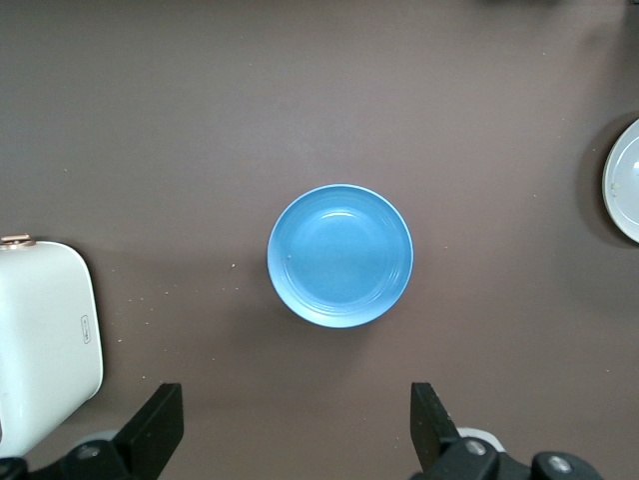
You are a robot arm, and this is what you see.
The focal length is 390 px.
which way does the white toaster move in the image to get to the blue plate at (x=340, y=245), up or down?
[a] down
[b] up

[b]

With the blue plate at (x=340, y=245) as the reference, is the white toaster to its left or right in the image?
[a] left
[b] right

[a]

